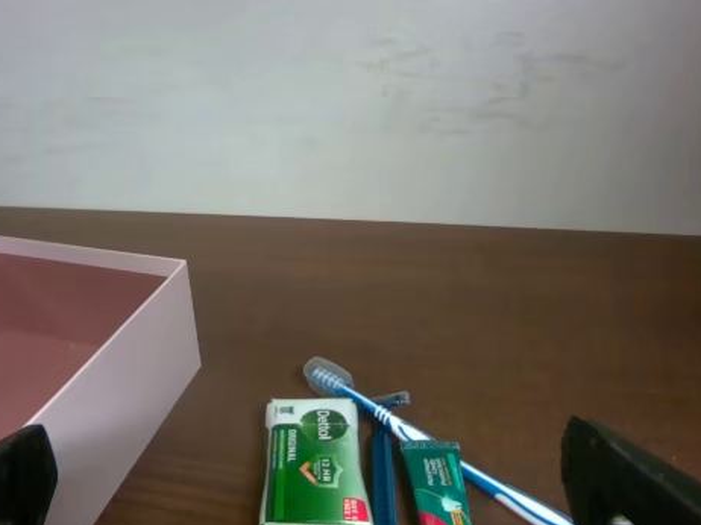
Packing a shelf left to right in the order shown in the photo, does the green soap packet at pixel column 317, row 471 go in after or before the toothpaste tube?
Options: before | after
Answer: before
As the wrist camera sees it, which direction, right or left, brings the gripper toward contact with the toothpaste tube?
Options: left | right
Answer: right
